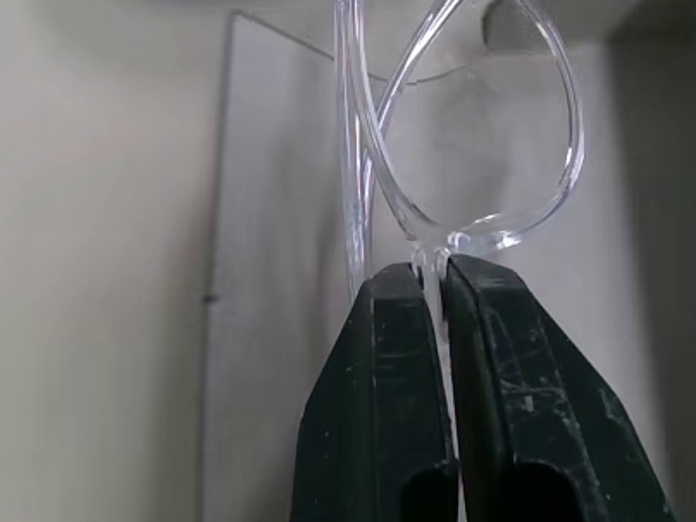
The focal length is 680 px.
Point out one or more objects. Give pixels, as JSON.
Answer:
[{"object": "glasses", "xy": [457, 116]}]

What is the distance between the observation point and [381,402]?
0.067 meters

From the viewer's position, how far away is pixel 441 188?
155 mm

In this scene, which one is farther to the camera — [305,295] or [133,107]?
[133,107]

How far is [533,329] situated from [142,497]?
124 millimetres

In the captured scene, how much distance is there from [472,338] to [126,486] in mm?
122

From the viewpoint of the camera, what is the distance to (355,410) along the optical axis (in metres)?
0.067

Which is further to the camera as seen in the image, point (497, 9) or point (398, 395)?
point (497, 9)

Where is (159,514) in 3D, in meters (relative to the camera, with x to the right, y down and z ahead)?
(-0.044, 0.059, 0.163)

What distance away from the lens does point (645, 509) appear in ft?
0.193

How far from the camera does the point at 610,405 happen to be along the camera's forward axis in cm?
6.7

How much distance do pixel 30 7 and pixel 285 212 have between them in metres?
0.148

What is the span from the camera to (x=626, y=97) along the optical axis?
146mm

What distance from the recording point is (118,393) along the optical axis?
174 mm

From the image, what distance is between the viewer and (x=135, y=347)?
17.5cm

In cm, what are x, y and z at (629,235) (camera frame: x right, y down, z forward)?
(5.8, -0.5, 13.9)

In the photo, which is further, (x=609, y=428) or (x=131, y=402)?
(x=131, y=402)
